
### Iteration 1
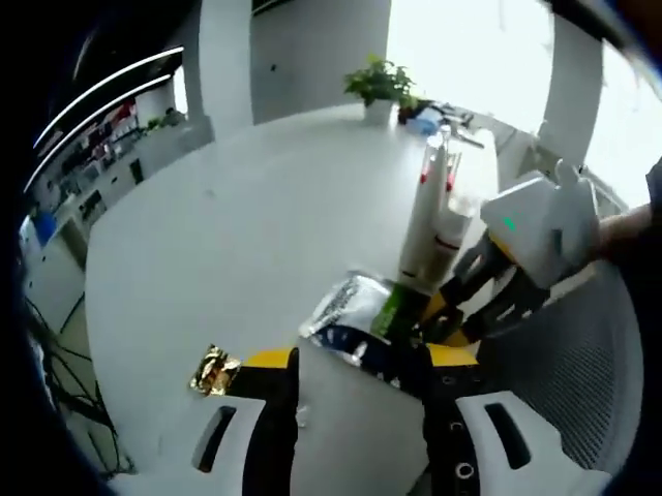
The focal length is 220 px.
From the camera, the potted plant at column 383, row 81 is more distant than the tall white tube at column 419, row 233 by 56.9 cm.

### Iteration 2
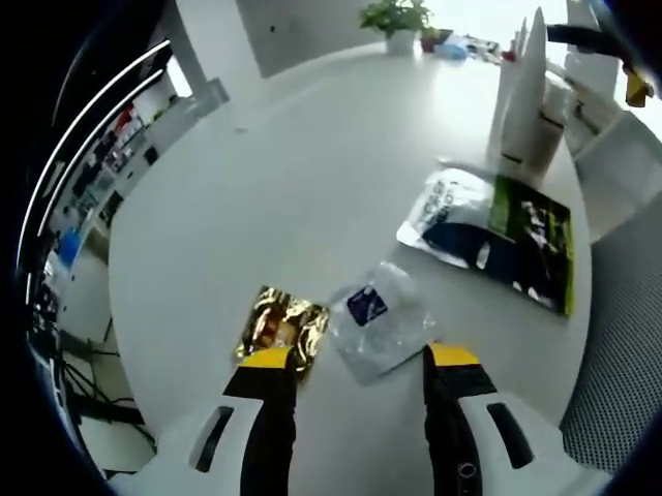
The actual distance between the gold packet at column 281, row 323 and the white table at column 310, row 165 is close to 17.3 cm.

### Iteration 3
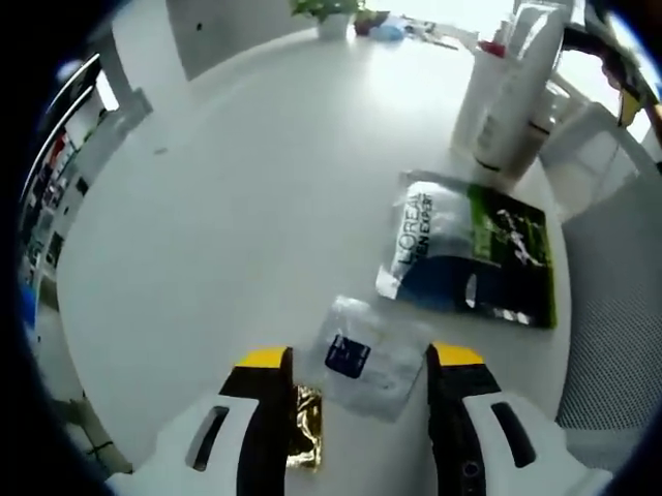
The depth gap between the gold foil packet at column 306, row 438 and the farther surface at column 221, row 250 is 5.6 cm.

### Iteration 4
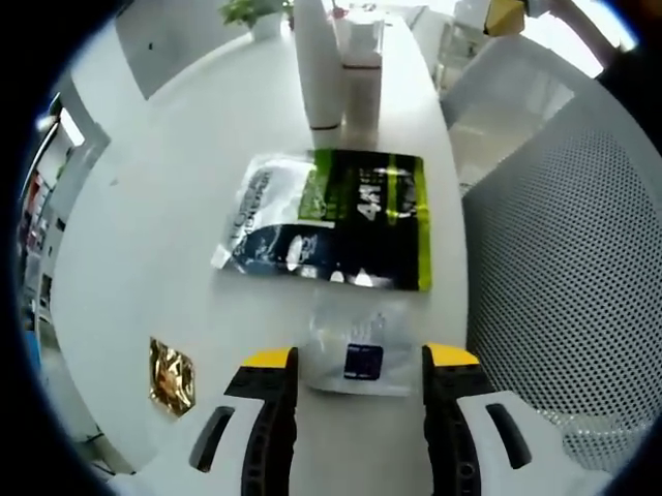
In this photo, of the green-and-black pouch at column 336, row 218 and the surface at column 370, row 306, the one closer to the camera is the surface at column 370, row 306.
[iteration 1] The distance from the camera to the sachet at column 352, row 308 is 24.2 cm.

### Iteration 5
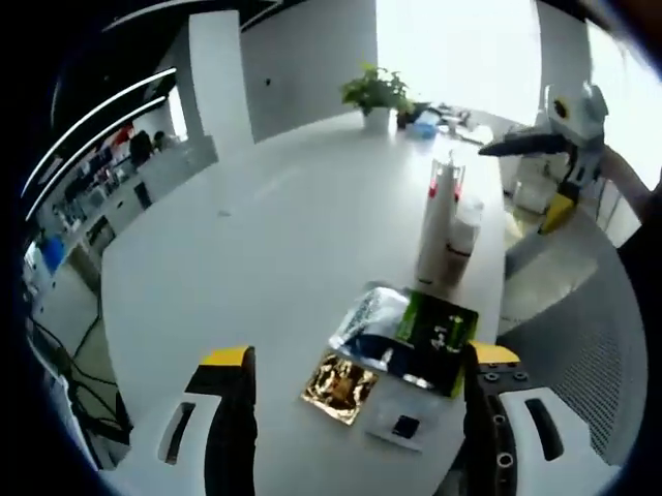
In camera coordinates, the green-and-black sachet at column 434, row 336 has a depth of 23.2 cm.
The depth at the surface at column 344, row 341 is 23.9 cm.
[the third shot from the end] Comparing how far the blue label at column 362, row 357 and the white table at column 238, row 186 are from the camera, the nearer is the blue label.
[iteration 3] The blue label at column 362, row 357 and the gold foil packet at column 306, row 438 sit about 6.6 cm from each other.
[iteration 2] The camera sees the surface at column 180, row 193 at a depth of 28.8 cm.
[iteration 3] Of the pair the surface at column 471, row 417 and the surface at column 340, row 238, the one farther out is the surface at column 340, row 238.
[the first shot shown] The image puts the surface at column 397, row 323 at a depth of 22.9 cm.
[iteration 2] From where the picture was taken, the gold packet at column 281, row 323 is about 14.4 cm away.
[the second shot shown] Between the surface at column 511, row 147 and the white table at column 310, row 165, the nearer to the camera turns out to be the surface at column 511, row 147.
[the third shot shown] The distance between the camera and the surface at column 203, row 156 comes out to 21.1 cm.
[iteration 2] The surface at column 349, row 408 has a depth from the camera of 10.8 cm.
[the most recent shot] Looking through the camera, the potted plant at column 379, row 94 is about 81.6 cm away.
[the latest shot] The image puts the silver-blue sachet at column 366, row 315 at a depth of 26.1 cm.
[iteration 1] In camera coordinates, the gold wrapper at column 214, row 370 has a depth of 17.9 cm.
